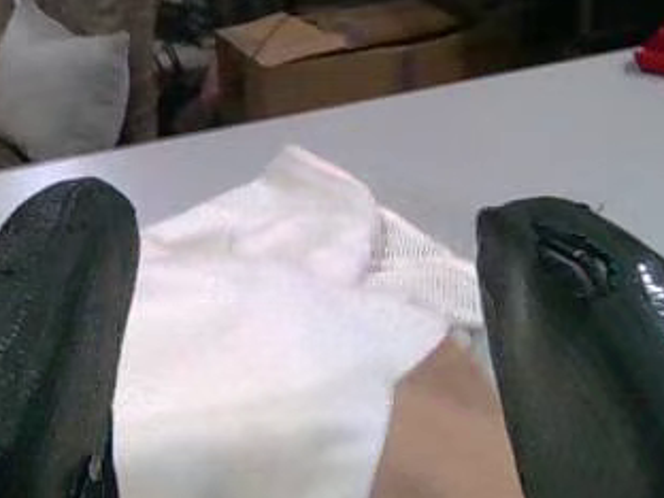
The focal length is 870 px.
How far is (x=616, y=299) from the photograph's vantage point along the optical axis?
0.076 meters

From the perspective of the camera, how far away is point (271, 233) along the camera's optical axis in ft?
1.618

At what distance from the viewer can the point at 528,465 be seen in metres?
0.090

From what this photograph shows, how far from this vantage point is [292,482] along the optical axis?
0.198m

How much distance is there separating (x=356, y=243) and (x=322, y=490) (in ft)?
0.948

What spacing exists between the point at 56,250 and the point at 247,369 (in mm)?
155

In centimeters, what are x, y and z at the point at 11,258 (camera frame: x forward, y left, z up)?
(7.5, 2.8, -0.1)

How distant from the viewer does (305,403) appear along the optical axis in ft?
0.710

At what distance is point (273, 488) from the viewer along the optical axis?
19.7cm

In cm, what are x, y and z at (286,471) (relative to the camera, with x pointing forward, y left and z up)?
(19.9, 1.1, -4.9)

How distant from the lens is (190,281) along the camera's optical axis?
0.272 m

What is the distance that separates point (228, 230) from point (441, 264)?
0.123 m

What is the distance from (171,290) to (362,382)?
0.074 meters

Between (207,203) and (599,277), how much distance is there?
1.563ft

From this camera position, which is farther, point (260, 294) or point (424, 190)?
point (424, 190)

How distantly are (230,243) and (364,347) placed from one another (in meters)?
0.253

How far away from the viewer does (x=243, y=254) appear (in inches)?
18.38

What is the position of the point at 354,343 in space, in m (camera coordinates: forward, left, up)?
(0.240, -0.005, -0.025)

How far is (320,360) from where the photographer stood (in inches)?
9.08
